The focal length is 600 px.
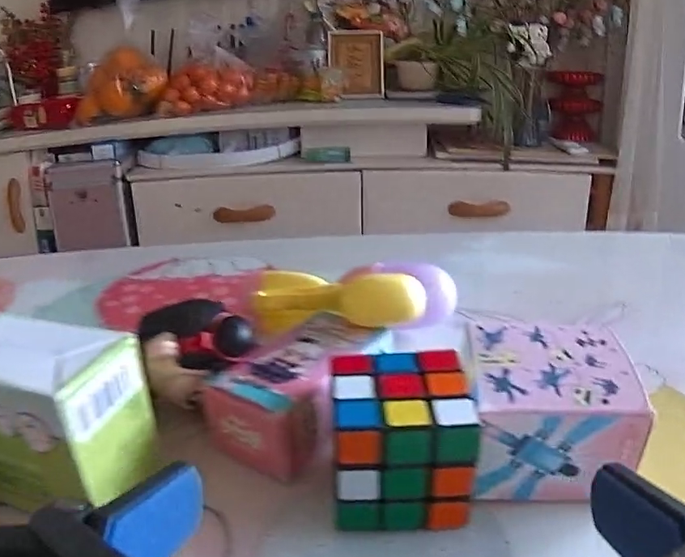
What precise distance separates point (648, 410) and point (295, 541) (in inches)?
5.34

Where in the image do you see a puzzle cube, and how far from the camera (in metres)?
(405, 440), 0.191 metres

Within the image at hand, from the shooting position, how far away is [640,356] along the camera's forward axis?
11.89 inches

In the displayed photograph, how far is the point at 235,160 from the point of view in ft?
4.177

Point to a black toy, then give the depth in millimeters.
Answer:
(197, 335), 252 millimeters

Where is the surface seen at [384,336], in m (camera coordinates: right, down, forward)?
(0.019, 0.026, 0.272)

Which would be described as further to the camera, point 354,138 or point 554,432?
point 354,138

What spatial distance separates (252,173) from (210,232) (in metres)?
0.161

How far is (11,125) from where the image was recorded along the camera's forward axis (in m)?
1.356

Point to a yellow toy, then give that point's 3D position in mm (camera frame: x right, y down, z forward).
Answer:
(346, 299), at (2, 10, 279)

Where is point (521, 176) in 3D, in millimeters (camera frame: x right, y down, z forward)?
(394, -232, 1288)

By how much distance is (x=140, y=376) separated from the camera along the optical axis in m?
0.215

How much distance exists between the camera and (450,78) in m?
1.375

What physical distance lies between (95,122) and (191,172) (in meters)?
0.255

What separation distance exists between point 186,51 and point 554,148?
95.5 centimetres

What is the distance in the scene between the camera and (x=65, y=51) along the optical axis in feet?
4.723

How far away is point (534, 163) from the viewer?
4.266 ft

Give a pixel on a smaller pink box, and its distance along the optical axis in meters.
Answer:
[274,408], 0.223 meters

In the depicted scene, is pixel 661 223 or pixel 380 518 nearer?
pixel 380 518

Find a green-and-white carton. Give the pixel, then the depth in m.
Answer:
[55,408], 0.177 m

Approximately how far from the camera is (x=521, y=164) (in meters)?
1.301

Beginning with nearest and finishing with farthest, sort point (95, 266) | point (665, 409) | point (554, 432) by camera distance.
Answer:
point (554, 432), point (665, 409), point (95, 266)
